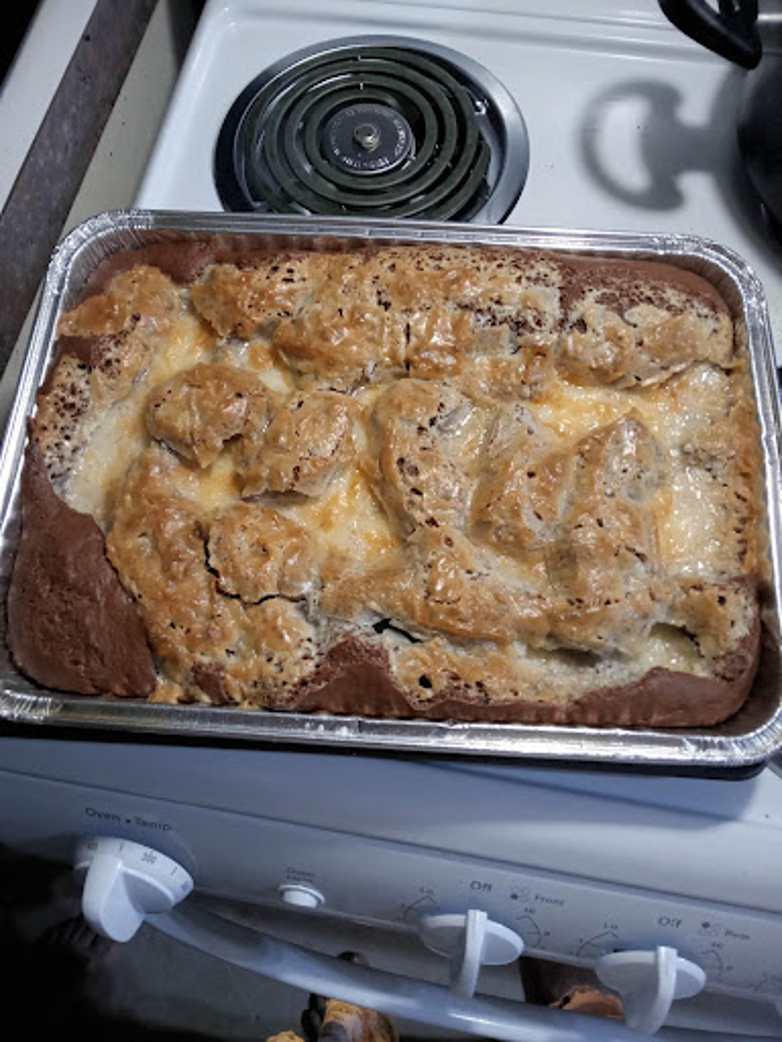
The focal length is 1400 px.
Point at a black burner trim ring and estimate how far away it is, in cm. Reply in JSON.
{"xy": [365, 78], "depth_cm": 82.4}
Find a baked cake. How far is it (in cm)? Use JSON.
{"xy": [394, 487], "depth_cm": 62.1}
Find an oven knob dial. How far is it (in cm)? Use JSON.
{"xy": [127, 884], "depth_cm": 63.5}
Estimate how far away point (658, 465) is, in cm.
62.7
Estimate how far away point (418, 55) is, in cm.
83.5
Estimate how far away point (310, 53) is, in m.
0.841
